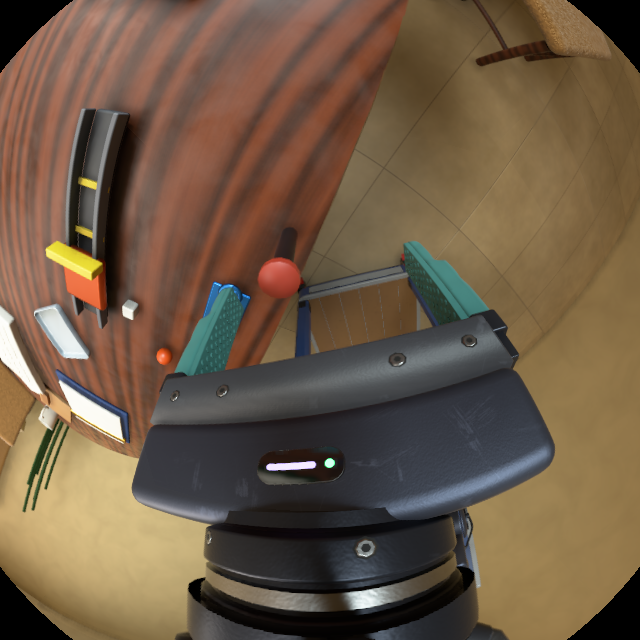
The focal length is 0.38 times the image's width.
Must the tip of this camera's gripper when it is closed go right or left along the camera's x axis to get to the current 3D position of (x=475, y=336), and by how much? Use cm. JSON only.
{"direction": "right", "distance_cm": 4.3}

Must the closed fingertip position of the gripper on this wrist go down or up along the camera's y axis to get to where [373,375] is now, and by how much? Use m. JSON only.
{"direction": "down", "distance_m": 0.041}

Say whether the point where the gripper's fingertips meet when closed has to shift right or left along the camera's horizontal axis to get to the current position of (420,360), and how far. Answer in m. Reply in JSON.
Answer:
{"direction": "right", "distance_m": 0.027}

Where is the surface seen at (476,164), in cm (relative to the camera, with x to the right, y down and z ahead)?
(70.8, -70.3, 78.3)

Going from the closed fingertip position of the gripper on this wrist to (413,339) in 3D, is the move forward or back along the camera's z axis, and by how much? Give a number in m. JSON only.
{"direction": "back", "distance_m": 0.088}

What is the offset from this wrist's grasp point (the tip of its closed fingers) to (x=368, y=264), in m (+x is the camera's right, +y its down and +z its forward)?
(0.232, -0.237, 0.973)

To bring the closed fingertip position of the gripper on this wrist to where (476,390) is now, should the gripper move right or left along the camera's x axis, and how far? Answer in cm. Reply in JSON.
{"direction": "right", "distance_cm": 3.6}

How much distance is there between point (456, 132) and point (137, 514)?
439.6cm

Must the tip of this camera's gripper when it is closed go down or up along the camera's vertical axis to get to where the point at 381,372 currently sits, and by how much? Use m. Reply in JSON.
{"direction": "down", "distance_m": 0.040}

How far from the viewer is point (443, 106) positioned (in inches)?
24.90

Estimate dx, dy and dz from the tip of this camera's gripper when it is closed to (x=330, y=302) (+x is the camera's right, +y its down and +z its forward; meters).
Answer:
(0.047, -0.049, 0.910)

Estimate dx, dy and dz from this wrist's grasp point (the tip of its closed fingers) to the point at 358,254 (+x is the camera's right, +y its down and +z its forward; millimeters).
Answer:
(179, -276, 939)

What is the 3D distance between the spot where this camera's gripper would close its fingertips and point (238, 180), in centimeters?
12.9

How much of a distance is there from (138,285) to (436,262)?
32.3 cm

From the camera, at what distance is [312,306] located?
42.18 inches

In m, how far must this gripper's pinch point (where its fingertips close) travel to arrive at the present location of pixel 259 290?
0.134

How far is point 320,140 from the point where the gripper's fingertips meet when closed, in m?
0.131

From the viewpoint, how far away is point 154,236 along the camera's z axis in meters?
0.213

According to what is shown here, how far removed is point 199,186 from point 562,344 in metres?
2.458

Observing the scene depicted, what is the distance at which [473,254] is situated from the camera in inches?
42.49
